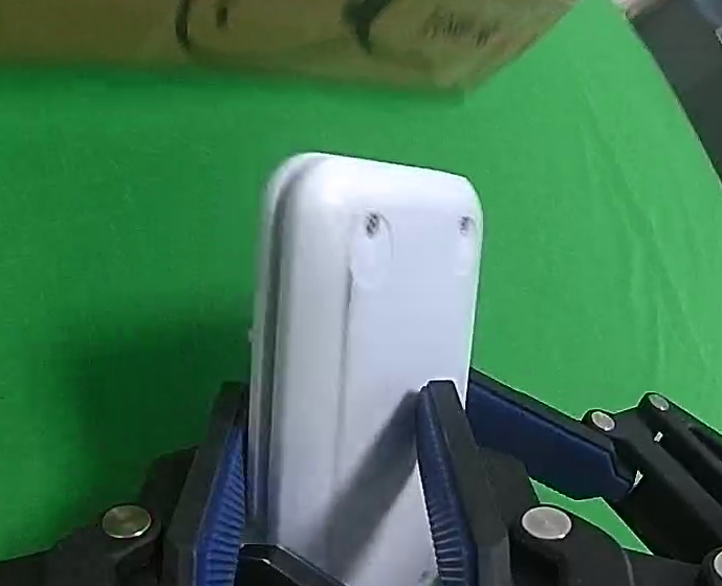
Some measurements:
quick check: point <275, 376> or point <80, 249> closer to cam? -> Point <275, 376>
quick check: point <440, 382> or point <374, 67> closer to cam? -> Point <440, 382>
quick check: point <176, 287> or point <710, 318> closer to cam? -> Point <176, 287>
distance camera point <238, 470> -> 4.0 in
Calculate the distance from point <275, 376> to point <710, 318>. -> 14.8 in
